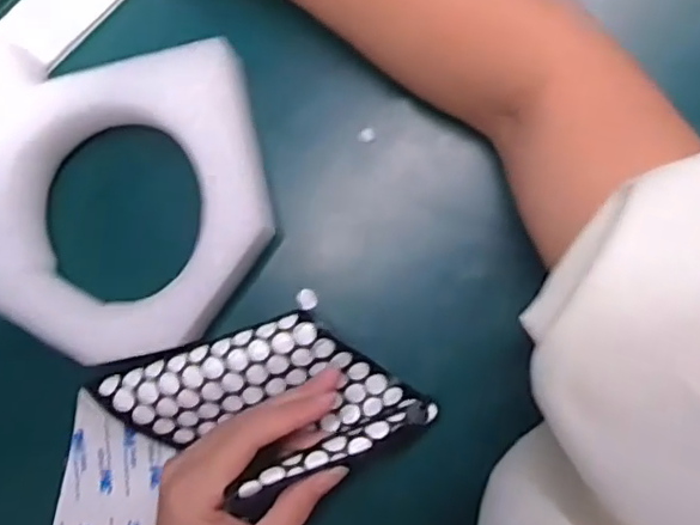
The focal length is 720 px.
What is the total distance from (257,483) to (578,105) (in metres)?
0.205

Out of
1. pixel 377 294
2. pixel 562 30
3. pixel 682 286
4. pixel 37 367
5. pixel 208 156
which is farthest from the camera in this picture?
pixel 37 367

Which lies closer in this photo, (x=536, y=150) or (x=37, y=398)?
(x=536, y=150)

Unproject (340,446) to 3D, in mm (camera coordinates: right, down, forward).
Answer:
(-4, 81, 319)

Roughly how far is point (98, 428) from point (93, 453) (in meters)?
0.014

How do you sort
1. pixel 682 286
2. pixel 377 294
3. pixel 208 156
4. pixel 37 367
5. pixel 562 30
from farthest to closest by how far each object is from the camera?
pixel 37 367 → pixel 377 294 → pixel 208 156 → pixel 562 30 → pixel 682 286

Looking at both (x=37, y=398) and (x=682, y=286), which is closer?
(x=682, y=286)

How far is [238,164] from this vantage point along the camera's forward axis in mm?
335

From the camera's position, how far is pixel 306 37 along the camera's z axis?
37.0 centimetres

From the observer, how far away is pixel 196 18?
1.252 ft

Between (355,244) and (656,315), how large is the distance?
0.185m

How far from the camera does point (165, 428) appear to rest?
1.164ft

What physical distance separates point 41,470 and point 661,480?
37.0 cm

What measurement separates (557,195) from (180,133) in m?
0.175

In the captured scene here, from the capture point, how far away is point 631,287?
21.9cm

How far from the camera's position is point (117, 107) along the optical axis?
1.122 ft

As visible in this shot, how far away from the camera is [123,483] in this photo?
14.77 inches

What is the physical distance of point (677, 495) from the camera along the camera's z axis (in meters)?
0.201

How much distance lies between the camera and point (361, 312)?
14.87 inches

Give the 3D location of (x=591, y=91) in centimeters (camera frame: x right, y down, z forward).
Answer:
(9.5, -6.8, 28.6)

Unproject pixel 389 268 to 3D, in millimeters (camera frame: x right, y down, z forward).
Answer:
(20, 3, 375)

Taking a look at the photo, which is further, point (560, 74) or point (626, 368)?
point (560, 74)

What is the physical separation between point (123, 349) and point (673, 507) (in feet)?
0.792
